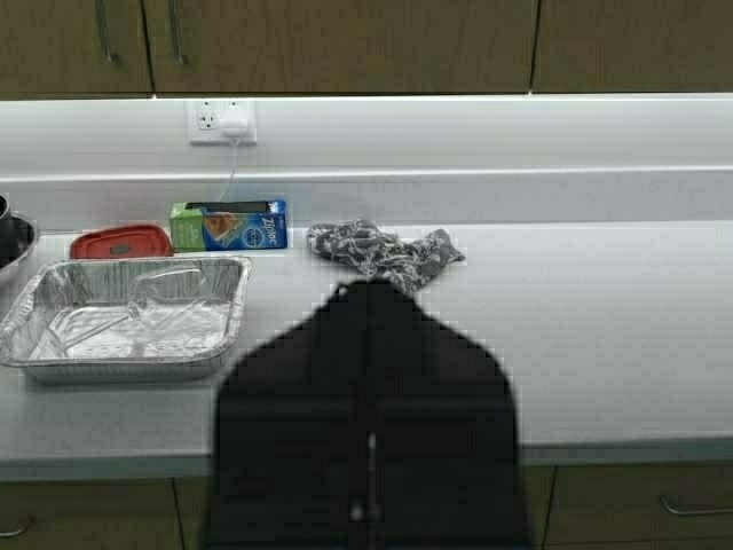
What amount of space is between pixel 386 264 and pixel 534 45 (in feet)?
1.27

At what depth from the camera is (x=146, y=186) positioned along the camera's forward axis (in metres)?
1.21

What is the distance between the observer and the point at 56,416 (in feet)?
2.68

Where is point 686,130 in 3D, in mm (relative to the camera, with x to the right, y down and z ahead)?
(489, -220, 1253)

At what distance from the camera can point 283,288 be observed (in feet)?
3.55

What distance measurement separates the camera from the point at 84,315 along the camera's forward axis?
100.7 centimetres

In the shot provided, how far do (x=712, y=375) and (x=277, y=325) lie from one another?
1.823ft

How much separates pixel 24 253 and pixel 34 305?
0.13 m

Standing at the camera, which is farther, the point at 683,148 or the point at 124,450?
the point at 683,148

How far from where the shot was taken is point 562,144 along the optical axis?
125.0 centimetres

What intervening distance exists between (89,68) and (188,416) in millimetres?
405

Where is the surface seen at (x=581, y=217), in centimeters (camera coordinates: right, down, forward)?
(31.9, -7.3, 129.9)

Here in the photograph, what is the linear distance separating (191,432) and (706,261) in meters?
0.83

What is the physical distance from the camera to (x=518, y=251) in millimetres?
1198

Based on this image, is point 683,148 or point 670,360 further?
point 683,148

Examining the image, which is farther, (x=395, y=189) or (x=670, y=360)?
(x=395, y=189)

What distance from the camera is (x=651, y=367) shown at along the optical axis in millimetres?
912

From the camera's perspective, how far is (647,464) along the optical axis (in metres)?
0.82

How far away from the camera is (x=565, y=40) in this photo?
2.756 feet

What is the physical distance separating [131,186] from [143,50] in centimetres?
44.2

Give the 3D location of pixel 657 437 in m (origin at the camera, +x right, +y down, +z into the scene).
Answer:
(0.279, 0.194, 0.796)
